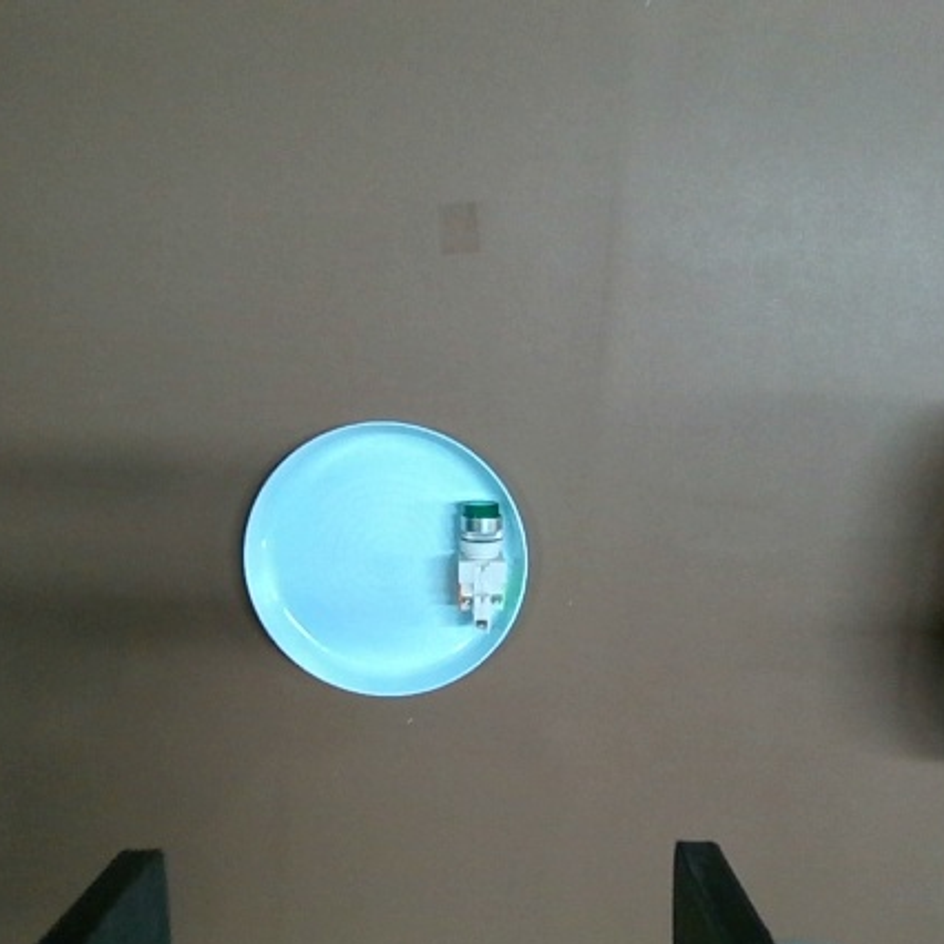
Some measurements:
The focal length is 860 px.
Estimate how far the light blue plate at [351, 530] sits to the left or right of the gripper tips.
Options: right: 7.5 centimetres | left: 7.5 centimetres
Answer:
left: 7.5 centimetres
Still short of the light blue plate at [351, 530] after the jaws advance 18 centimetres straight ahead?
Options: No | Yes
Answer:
Yes
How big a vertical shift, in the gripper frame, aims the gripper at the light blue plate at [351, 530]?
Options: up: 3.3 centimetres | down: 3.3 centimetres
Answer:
up: 3.3 centimetres
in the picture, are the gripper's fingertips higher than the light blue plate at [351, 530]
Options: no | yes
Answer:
no
